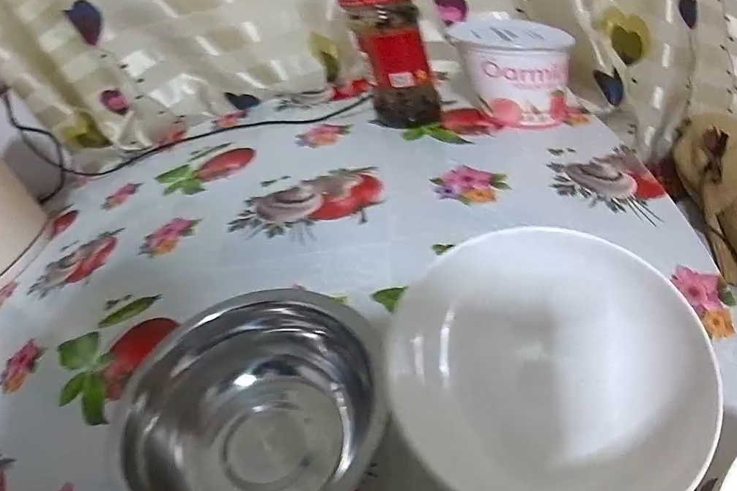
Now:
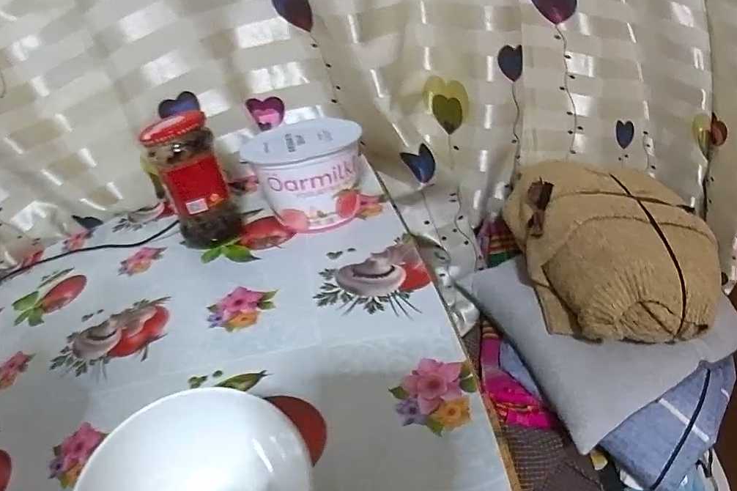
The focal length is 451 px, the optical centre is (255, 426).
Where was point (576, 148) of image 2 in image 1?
[733, 108]
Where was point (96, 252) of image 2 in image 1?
[259, 128]
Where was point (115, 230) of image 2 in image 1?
[278, 110]
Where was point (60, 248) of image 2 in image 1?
[209, 126]
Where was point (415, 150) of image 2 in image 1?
[609, 71]
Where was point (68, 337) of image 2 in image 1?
[246, 201]
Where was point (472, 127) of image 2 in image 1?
[651, 63]
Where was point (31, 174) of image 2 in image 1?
[184, 41]
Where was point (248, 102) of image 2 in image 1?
out of view
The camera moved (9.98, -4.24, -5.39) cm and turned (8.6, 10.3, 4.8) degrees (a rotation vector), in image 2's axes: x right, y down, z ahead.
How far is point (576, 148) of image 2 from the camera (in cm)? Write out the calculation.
In image 1: (733, 108)
Lens distortion: too large to triangulate
Estimated depth ~ 41.7 cm
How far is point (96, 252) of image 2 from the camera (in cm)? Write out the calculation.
In image 1: (259, 128)
Lens distortion: too large to triangulate
Estimated depth ~ 51.6 cm
